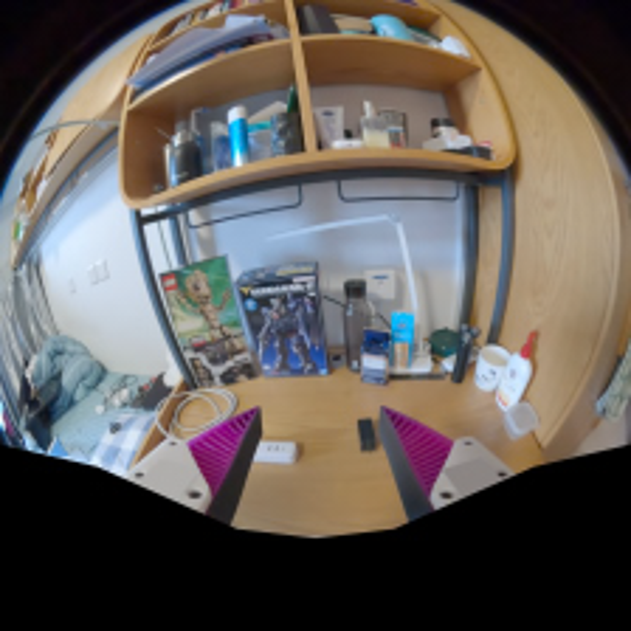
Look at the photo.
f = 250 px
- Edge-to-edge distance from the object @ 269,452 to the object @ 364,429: 0.126 metres
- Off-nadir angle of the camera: 63°
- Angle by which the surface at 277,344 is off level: 86°
